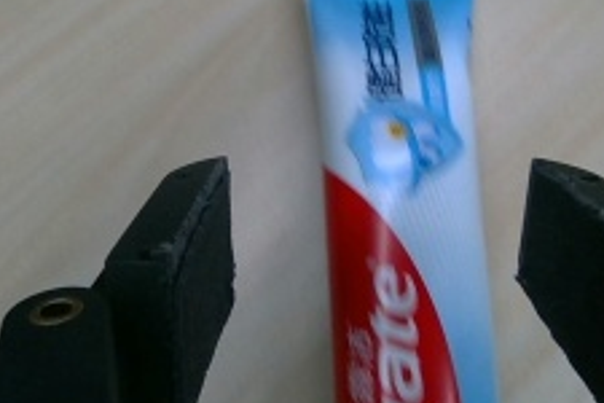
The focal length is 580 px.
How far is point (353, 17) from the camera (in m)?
0.173
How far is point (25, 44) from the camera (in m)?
0.200
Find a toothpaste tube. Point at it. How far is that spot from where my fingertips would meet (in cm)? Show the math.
Where the fingertips would meet: pixel (377, 200), depth: about 11.4 cm
Toothpaste tube: pixel (387, 12), depth: about 17.4 cm
Ahead = object depth - fingertip depth = 17.4 - 11.4 = 6.0 cm
Right of the fingertips: about 0.8 cm
Down from the fingertips: about -5.2 cm
Total distance = sqrt(ahead^2 + right^2 + down^2) = sqrt(6.0^2 + 0.8^2 + (-5.2)^2) = 8.0 cm
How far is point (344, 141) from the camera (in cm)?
15.9
